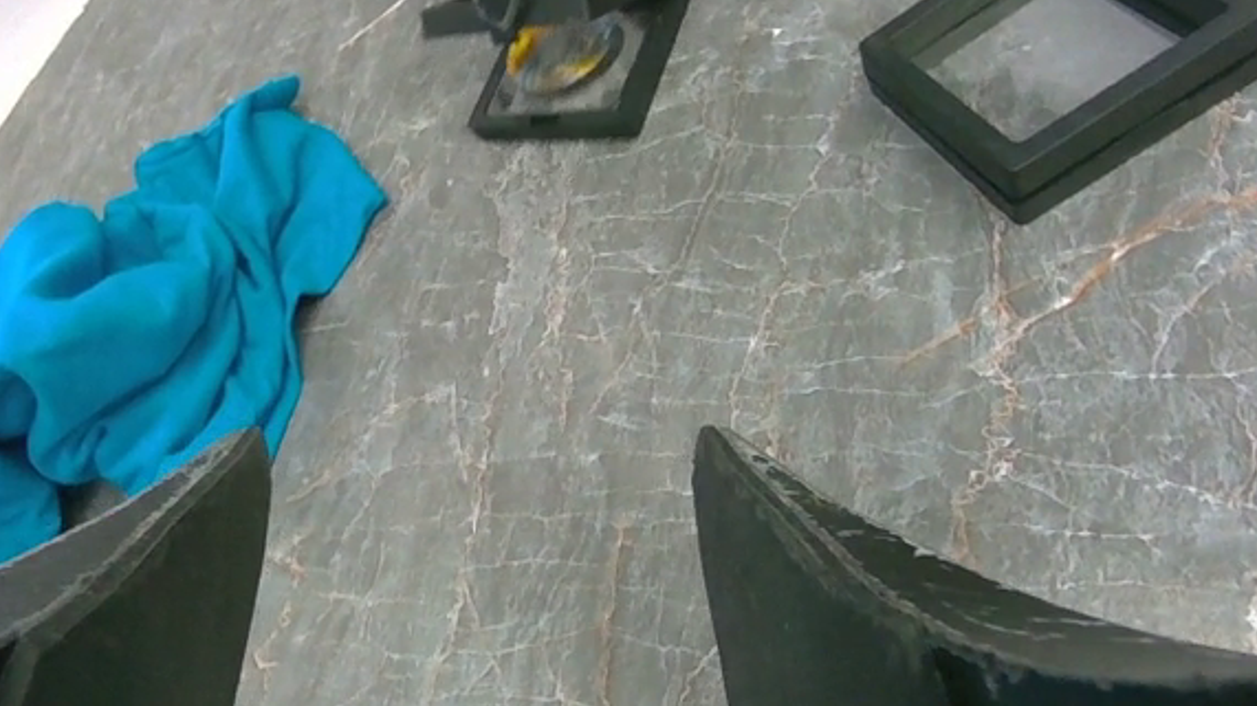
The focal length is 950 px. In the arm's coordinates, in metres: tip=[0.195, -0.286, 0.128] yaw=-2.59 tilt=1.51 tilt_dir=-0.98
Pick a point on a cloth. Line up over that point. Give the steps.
Cloth: at (100, 353)
Going straight down, the gripper lands at: (723, 649)
Gap right in the picture ≈ -0.168 m
Gap up in the picture ≈ 0.101 m
Picture right, in the arm's axes = (cos(yaw), sin(yaw)) = (cos(-2.59), sin(-2.59)) = (-0.852, -0.524)
Picture up, in the arm's axes = (-sin(yaw), cos(yaw)) = (0.524, -0.852)
Move = gap right × picture right + gap up × picture up = -0.168 × (-0.852, -0.524) + 0.101 × (0.524, -0.852) = (0.196, 0.002) m
New position = tip + move = (0.195, -0.286) + (0.196, 0.002) = (0.391, -0.284) m
Distance to move = √(0.196² + 0.002²) = 0.196 m
Lined up before the move (within 0.02 m)? 0.196 ≥ 0.02, so no
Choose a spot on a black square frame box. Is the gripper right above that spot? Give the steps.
Black square frame box: at (1026, 172)
Going straight down, the gripper lands at: (723, 649)
Gap right in the picture ≈ 0.098 m
Gap up in the picture ≈ 0.093 m
Picture right, in the arm's axes = (cos(yaw), sin(yaw)) = (cos(-2.59), sin(-2.59)) = (-0.852, -0.524)
Picture up, in the arm's axes = (-sin(yaw), cos(yaw)) = (0.524, -0.852)
Move = gap right × picture right + gap up × picture up = 0.098 × (-0.852, -0.524) + 0.093 × (0.524, -0.852) = (-0.035, -0.131) m
New position = tip + move = (0.195, -0.286) + (-0.035, -0.131) = (0.160, -0.417) m
Distance to move = √((-0.035)² + (-0.131)²) = 0.136 m
Lined up (within 0.02 m)? 0.136 ≥ 0.02, so no
